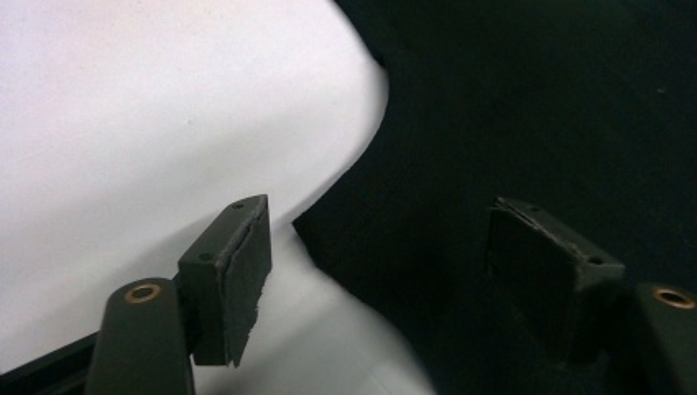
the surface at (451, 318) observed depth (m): 0.11
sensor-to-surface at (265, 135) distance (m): 0.13
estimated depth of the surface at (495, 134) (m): 0.15
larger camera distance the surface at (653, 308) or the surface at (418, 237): surface at (418, 237)
